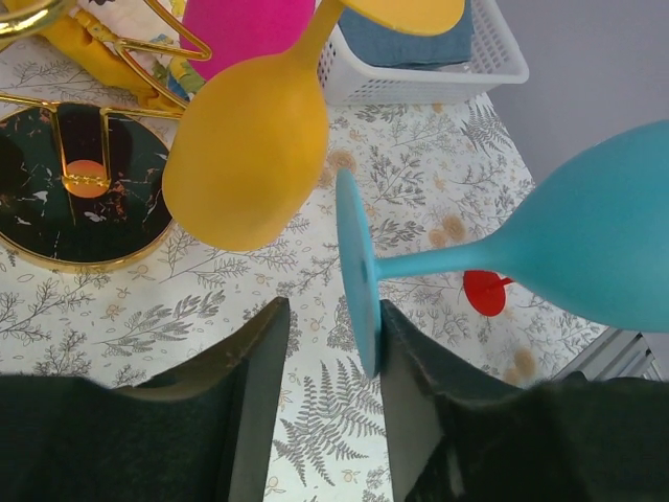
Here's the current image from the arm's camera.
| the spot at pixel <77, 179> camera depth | 33 cm |
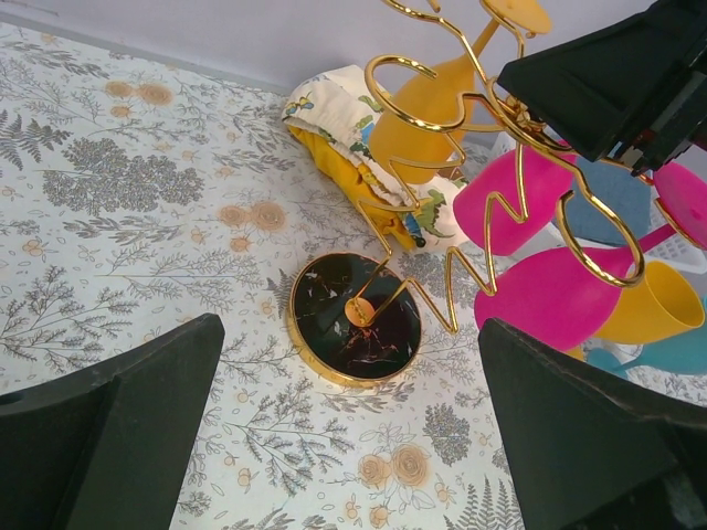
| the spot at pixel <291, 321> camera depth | 43 cm |
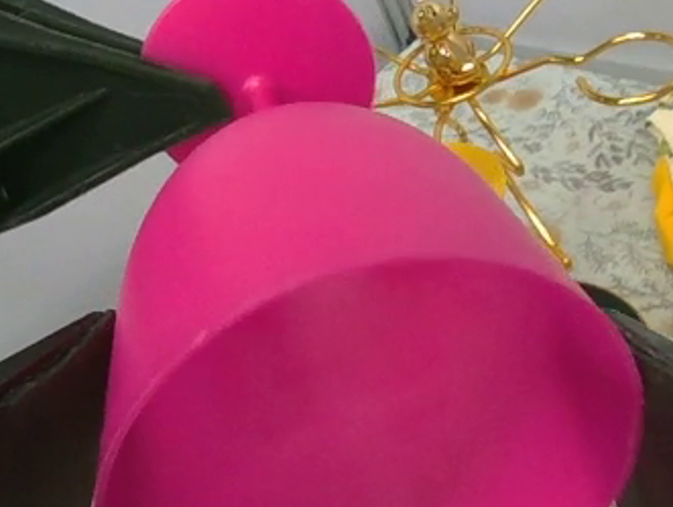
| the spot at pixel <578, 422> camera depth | 13 cm |
